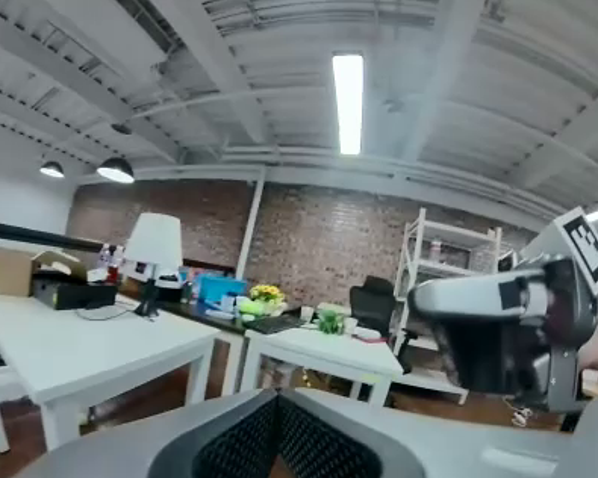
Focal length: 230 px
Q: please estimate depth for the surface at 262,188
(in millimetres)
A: 3541 millimetres from the camera.
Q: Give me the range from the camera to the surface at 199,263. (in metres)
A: Somewhere near 2.478 metres.
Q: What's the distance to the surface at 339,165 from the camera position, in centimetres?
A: Estimated at 311.7 centimetres.
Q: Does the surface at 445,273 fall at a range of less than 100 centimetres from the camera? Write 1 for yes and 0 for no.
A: 0
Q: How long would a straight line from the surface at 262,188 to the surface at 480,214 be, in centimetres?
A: 322.0 centimetres
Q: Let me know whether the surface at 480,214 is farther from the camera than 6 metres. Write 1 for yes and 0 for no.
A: 0
